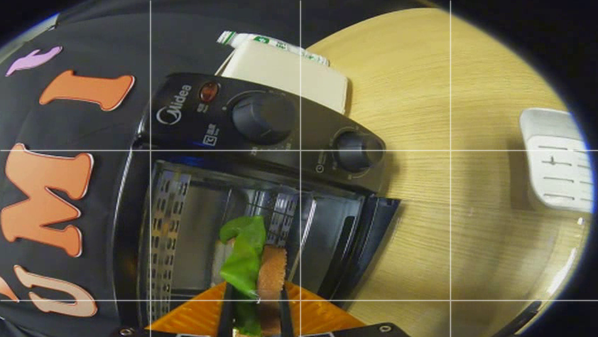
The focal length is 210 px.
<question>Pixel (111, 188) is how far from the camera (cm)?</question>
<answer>34.9 centimetres</answer>
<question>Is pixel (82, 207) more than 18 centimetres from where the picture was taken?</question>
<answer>yes</answer>
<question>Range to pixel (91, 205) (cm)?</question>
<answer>31.3 centimetres</answer>
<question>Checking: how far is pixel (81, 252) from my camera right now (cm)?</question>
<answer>28.6 centimetres</answer>
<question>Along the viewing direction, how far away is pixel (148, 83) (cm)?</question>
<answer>37.2 centimetres</answer>
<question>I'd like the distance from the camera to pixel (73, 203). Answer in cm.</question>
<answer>27.0 centimetres</answer>
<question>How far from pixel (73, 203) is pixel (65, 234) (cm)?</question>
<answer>10.9 centimetres</answer>
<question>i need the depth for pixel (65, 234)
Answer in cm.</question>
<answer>24.8 centimetres</answer>
